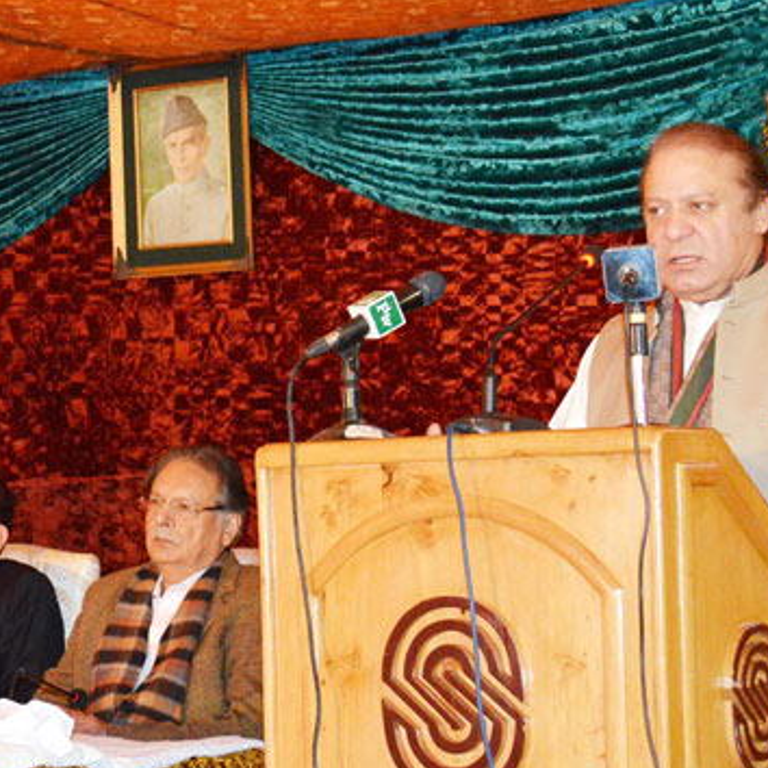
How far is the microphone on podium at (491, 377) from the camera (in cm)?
203.3
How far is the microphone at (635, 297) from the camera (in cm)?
214.5
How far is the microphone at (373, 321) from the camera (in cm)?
213.1
